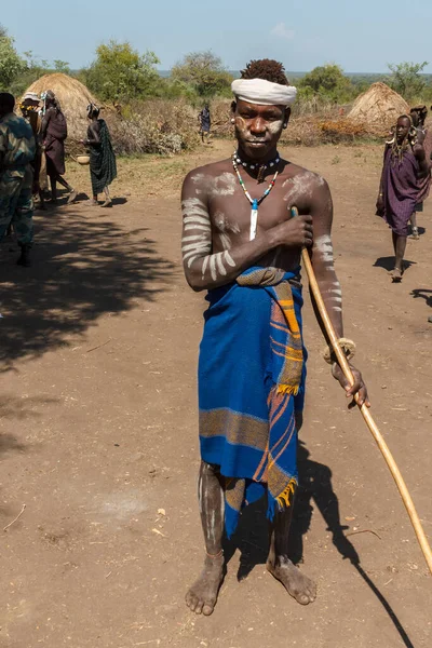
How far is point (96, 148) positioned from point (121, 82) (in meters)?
29.6

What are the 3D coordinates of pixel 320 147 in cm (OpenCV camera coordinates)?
(299, -506, 2062)

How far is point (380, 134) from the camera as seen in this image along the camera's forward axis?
22266mm

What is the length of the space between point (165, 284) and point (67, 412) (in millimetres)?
3057

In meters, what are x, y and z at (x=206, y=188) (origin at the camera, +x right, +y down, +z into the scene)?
(-0.03, -0.51, 2.72)

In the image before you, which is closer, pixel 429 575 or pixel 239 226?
pixel 239 226

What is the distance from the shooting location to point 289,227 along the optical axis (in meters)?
2.63

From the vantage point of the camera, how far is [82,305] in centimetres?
691

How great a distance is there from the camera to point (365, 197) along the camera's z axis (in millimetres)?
13445

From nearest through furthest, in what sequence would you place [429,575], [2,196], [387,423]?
[429,575] → [387,423] → [2,196]

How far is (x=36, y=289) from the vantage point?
734 cm

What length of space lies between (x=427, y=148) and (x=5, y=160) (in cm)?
516

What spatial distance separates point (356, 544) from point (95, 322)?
11.8 feet

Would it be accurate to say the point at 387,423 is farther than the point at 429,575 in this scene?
Yes

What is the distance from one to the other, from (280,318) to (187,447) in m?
1.82

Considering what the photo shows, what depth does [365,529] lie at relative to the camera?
3605mm

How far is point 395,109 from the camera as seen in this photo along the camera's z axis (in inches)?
957

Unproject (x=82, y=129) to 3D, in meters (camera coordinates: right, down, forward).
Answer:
(-3.49, -5.10, 18.83)

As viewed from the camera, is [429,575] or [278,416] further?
[429,575]

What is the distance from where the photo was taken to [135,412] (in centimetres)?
476

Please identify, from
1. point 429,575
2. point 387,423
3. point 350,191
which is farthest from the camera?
point 350,191

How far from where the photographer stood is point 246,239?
2.71 m

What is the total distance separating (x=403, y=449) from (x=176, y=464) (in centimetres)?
138
